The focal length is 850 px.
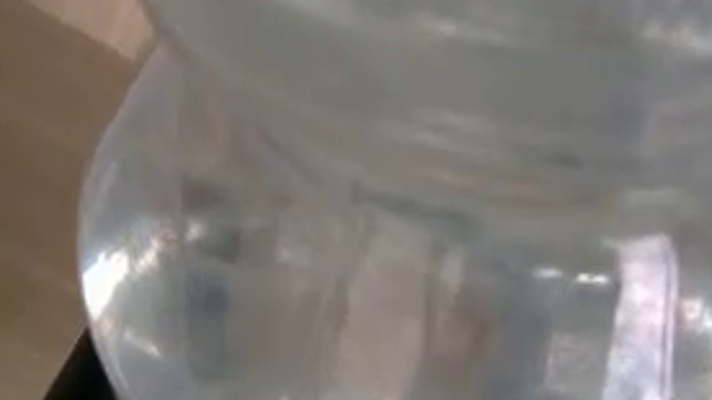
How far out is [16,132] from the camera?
54.2cm

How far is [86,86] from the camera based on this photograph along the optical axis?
610mm

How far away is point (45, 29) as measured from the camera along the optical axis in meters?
0.61

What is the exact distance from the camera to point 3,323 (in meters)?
0.45

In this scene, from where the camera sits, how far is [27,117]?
1.824ft

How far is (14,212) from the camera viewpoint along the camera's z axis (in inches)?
19.67

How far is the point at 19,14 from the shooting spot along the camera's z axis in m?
0.61
